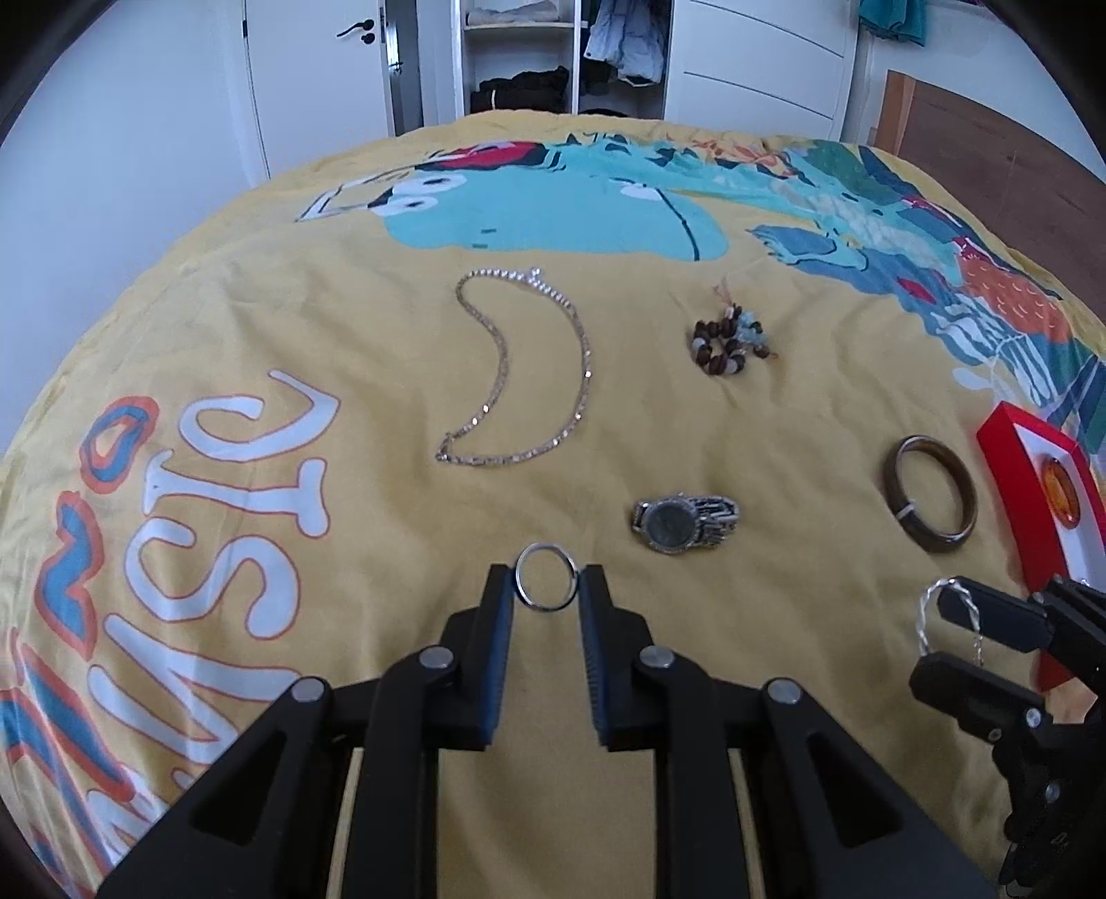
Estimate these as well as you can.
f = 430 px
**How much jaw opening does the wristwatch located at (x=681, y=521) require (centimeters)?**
The estimated width of the wristwatch located at (x=681, y=521) is 2.1 cm.

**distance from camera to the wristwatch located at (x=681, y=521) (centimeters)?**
From the lens, the wristwatch located at (x=681, y=521) is about 15.9 cm away.

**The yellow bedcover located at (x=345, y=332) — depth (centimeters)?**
The yellow bedcover located at (x=345, y=332) appears at a camera distance of 22.7 cm.

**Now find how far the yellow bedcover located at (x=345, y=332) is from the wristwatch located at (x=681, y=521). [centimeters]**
The straight-line distance between the wristwatch located at (x=681, y=521) and the yellow bedcover located at (x=345, y=332) is 21.2 cm.

